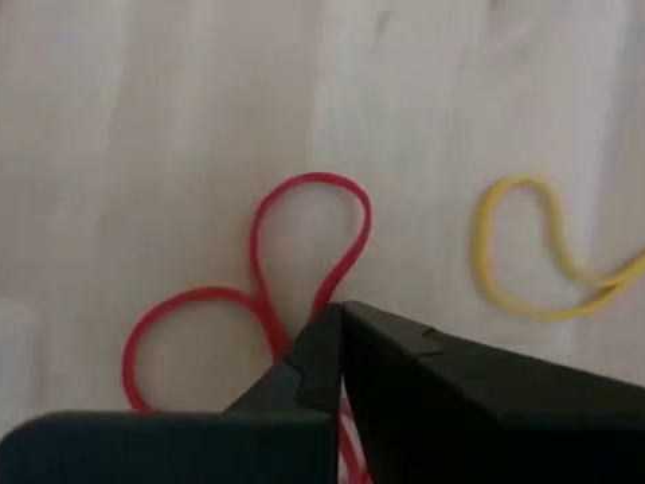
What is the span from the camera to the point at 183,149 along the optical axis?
0.090 meters

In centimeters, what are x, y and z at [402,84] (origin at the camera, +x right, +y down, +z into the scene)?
(1.8, -3.6, 10.1)

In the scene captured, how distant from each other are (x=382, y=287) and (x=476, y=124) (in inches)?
1.78

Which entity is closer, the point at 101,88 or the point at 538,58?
the point at 101,88

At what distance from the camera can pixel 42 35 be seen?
81 millimetres

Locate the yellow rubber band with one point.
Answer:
[562,262]

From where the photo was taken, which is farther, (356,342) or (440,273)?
(440,273)

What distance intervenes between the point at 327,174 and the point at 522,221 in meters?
0.052

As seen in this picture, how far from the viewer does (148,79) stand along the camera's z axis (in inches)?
3.41

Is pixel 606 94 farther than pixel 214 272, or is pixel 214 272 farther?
pixel 606 94

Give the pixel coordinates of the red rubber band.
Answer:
(265, 291)

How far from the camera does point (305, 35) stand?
94mm

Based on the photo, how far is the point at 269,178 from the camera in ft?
0.314

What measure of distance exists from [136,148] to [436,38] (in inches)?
2.83

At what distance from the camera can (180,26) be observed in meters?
0.087

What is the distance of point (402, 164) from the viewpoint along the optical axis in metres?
0.103

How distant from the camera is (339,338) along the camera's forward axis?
0.085 m

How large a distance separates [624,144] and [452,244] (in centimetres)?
5.5

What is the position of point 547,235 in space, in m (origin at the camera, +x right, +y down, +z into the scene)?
(0.058, -0.002, 0.115)
